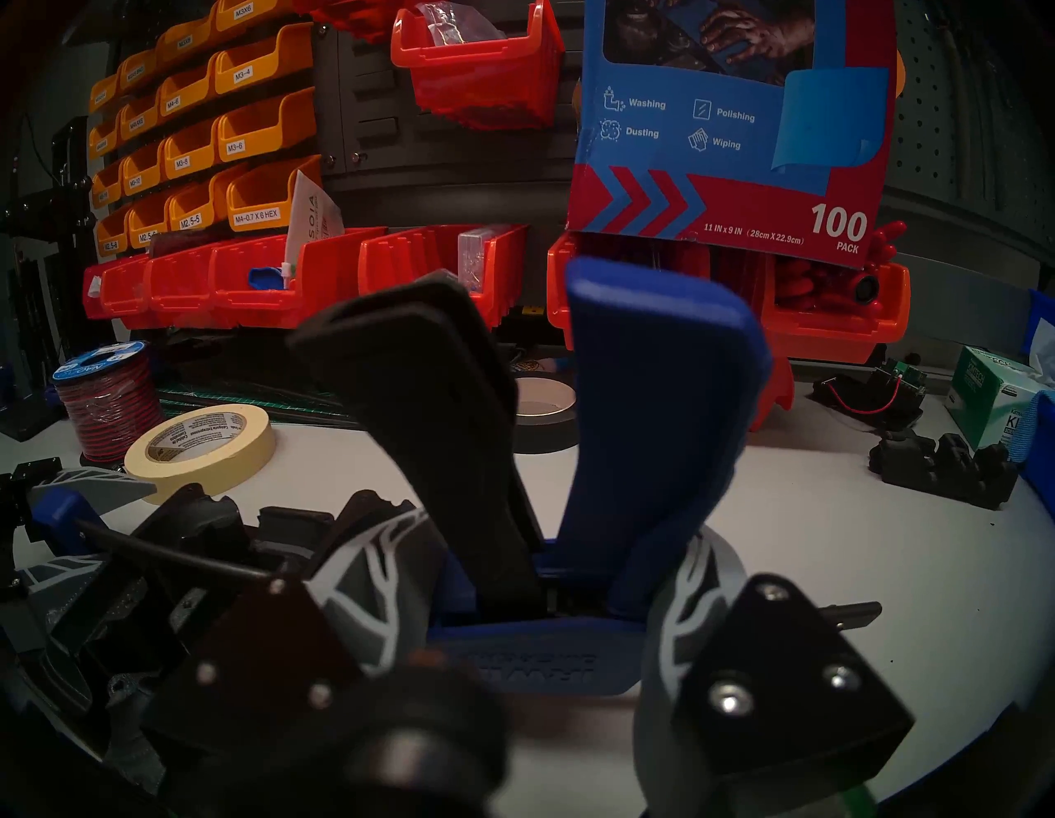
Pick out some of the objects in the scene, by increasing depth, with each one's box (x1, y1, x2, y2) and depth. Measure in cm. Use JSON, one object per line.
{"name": "black plastic part", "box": [675, 575, 913, 818], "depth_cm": 4.4}
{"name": "black plastic part", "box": [289, 273, 544, 618], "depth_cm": 5.7}
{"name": "blue and red box", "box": [568, 0, 896, 268], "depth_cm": 18.1}
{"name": "red plastic bin", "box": [391, 0, 564, 130], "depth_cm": 24.5}
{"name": "red plastic bin", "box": [546, 232, 711, 350], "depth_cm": 25.0}
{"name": "beige masking tape roll", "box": [124, 404, 275, 504], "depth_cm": 31.3}
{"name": "orange plastic bin", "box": [215, 22, 313, 94], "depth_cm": 32.4}
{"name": "red plastic bin", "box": [358, 224, 527, 328], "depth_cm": 32.5}
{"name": "red plastic bin", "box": [208, 227, 387, 329], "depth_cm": 32.7}
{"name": "black plastic part", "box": [809, 368, 925, 432], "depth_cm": 35.7}
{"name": "orange plastic bin", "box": [218, 87, 316, 161], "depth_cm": 39.2}

